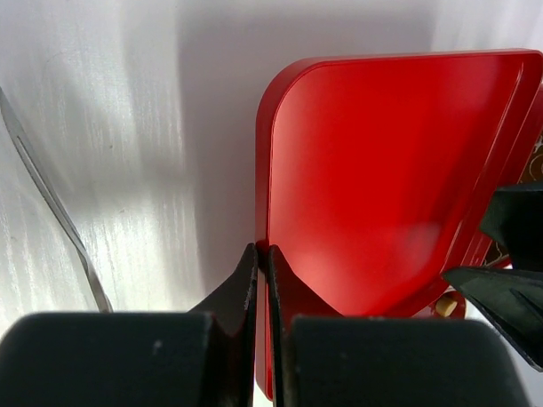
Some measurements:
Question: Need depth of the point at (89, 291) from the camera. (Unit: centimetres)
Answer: It's about 15.7 cm away.

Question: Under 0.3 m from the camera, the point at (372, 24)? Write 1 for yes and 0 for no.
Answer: 1

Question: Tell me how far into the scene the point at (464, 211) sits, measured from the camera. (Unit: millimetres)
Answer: I'd say 263 mm.

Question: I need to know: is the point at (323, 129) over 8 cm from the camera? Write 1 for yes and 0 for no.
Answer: 1

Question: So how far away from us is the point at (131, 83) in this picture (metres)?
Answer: The depth is 0.136 m.

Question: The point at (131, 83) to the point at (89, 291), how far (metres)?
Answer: About 0.094 m apart.

